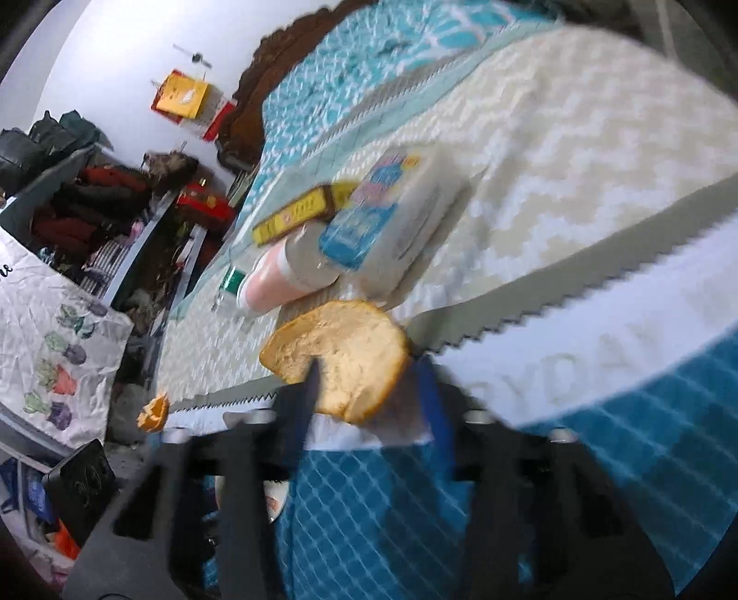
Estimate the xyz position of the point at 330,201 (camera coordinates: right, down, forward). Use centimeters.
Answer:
(-2.9, -7.2, 20.4)

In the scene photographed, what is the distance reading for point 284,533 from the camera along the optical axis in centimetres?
13.3

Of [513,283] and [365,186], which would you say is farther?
[365,186]

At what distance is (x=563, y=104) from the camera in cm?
13.3

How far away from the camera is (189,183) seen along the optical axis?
68.30 inches

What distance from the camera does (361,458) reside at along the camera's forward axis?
0.130m

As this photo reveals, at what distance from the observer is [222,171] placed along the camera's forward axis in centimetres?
193.2

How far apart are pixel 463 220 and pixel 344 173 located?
0.219m

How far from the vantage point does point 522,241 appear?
12.4 centimetres

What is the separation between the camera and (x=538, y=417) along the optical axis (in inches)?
3.36

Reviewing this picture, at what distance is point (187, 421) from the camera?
1.086 feet

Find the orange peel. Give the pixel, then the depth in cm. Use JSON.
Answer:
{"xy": [339, 357], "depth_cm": 15.5}

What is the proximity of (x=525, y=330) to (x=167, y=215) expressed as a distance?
2198 mm

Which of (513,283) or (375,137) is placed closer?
(513,283)

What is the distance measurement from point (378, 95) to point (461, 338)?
410 mm

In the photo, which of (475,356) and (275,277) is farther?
(275,277)

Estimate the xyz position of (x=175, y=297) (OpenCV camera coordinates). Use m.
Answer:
(-1.029, 0.001, 1.269)

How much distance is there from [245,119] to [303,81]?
61.1 centimetres
